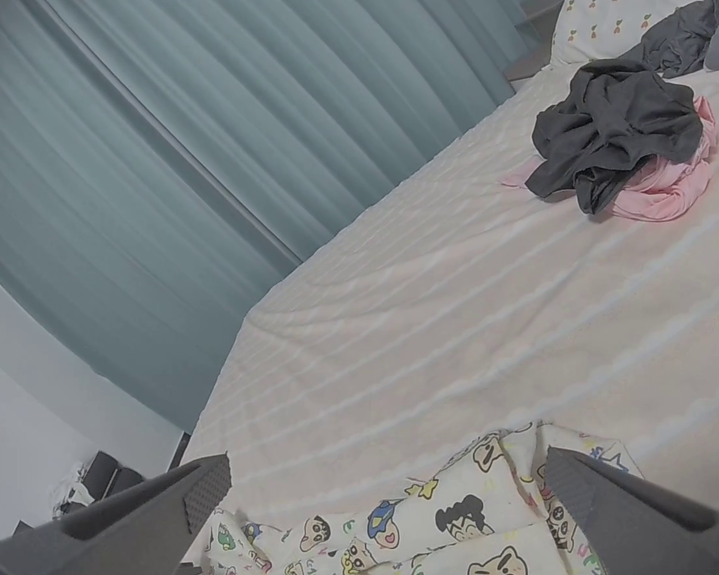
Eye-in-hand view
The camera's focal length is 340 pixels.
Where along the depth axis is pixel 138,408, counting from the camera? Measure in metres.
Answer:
2.041m
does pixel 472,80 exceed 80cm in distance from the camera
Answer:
yes
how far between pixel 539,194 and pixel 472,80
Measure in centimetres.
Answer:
114.5cm
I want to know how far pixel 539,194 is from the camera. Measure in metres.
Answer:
0.490m
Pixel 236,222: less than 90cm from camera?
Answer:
no
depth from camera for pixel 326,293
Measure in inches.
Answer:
37.5in
